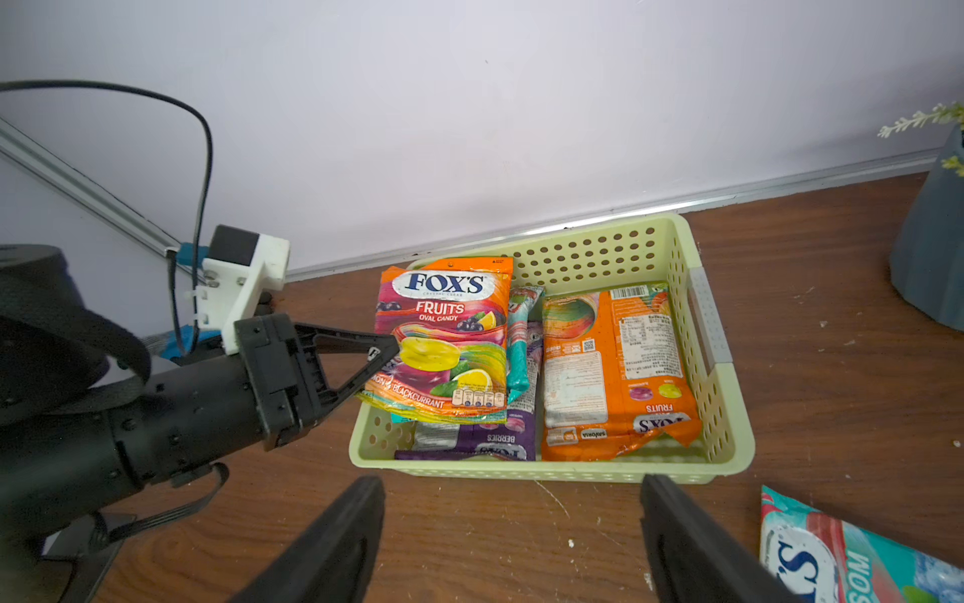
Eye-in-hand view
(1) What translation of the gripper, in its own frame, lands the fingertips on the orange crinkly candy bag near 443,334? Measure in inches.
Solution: 1.8 left, 3.0 down, 8.0 forward
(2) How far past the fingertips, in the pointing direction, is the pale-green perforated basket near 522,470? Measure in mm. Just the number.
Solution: 109
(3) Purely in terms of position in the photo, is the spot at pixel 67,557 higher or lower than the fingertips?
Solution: Lower.
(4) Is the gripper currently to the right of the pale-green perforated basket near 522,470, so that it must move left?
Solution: No.
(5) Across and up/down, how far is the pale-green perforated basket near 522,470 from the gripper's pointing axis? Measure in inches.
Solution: 0.8 right, 4.9 down
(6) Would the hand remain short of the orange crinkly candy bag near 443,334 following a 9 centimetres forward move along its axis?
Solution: Yes.
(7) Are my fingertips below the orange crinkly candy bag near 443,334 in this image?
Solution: Yes.
